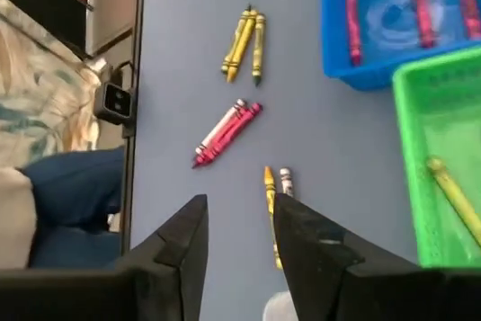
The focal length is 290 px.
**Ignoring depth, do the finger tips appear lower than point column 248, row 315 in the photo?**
No.

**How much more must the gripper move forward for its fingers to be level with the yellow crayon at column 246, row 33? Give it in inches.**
Approximately 10.6 in.

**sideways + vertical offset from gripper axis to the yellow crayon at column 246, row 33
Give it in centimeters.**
Right: 2.7 cm; up: 7.2 cm.

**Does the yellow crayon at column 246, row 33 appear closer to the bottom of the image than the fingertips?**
No.

